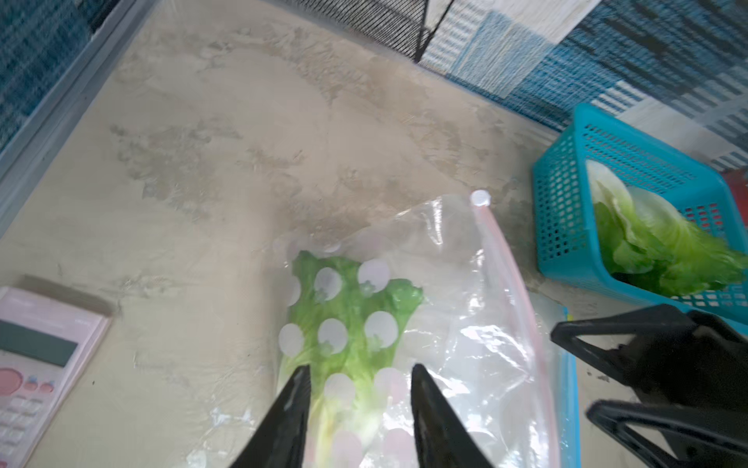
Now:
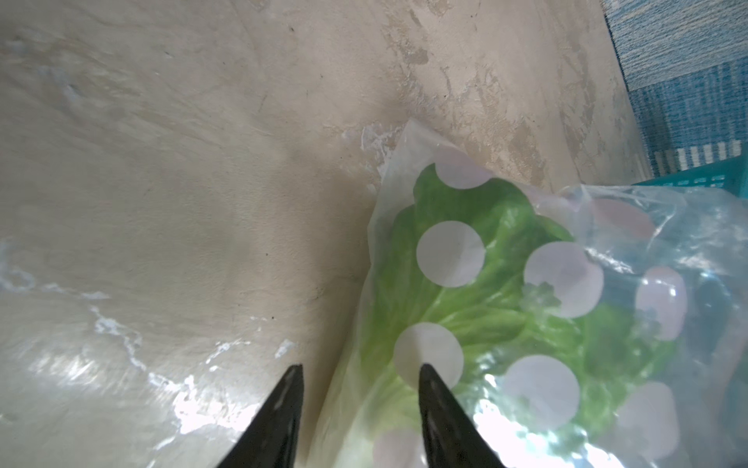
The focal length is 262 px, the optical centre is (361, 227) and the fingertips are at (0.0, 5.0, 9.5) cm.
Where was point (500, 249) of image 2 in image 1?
[308, 281]
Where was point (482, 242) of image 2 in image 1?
[299, 281]
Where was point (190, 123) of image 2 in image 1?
[189, 280]
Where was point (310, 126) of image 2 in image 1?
[244, 255]
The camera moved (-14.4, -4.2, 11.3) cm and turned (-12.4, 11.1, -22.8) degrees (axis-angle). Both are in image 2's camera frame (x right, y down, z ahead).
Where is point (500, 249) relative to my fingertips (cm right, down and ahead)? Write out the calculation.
In image 1: (308, 281)
Lens distortion: small
Without the rotation = (308, 281) rotated by (12.4, -11.1, 22.8) degrees = (248, 190)
Disparity in x = 248 − 500 = -252 px
Pixels from centre = 248 − 361 = -113 px
Depth = (focal length × move right − pixels from centre × move ahead) / disparity = (262 × (-14.4) − (-113) × 11.3) / (-252) = (-3772.8 − (-1276.9)) / (-252) = -2495.9 / (-252) = 9.9 cm
Right of the camera = (x − centre x) × depth / focal length = (500 − 361) × 9.9 / 262 = 5.3 cm
Down from the camera = (y − centre y) × depth / focal length = (249 − 227) × 9.9 / 262 = 0.8 cm
Offset = (right, down, depth) − fingertips = (5.3, 0.8, 9.9) − (0.0, 5.0, 9.5) = (5.3, -4.2, 0.4) cm
Would the fingertips close on that exact spot? no
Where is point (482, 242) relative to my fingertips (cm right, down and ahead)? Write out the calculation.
In image 1: (299, 281)
Lens distortion: small
Without the rotation = (299, 281) rotated by (12.4, -11.1, 22.8) degrees = (238, 186)
Disparity in x = 238 − 482 = -244 px
Pixels from centre = 238 − 361 = -123 px
Depth = (focal length × move right − pixels from centre × move ahead) / disparity = (262 × (-14.4) − (-123) × 11.3) / (-244) = (-3772.8 − (-1389.9)) / (-244) = -2382.9 / (-244) = 9.8 cm
Right of the camera = (x − centre x) × depth / focal length = (482 − 361) × 9.8 / 262 = 4.5 cm
Down from the camera = (y − centre y) × depth / focal length = (242 − 227) × 9.8 / 262 = 0.6 cm
Offset = (right, down, depth) − fingertips = (4.5, 0.6, 9.8) − (0.0, 5.0, 9.5) = (4.5, -4.4, 0.3) cm
Would the fingertips close on that exact spot? no
